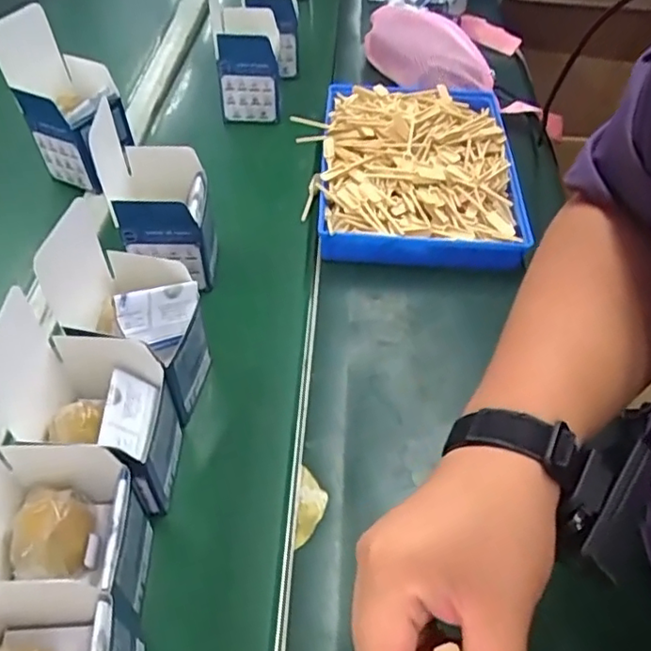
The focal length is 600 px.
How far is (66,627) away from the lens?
0.387 meters

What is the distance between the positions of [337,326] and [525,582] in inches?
14.62

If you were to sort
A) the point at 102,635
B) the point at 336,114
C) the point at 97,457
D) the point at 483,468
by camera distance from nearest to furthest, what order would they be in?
the point at 483,468 < the point at 102,635 < the point at 97,457 < the point at 336,114

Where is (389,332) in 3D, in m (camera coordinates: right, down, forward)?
(0.066, 0.007, 0.612)

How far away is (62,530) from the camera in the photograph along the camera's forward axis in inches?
15.10

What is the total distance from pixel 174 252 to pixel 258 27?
403 millimetres

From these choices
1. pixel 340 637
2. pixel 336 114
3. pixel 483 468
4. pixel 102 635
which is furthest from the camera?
pixel 336 114

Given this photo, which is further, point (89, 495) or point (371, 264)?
point (371, 264)

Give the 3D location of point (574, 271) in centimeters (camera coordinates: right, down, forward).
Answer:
(14.7, -3.2, 35.6)

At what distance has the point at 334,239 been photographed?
63.8cm

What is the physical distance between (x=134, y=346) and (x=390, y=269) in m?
0.324

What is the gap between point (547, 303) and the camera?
354 millimetres

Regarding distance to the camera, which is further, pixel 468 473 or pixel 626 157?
pixel 626 157

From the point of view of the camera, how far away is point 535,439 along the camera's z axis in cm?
29.0

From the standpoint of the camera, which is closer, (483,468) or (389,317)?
(483,468)

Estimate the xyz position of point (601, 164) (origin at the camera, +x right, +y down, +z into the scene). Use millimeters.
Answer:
(171, -100, 372)

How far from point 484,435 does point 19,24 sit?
25.66 inches

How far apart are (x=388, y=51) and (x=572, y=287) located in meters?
0.727

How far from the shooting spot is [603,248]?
0.349 meters

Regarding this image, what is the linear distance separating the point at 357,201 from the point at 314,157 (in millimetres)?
152

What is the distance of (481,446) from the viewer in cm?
29.7

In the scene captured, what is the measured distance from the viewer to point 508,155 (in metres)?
0.743

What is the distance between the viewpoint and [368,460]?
51.6 cm
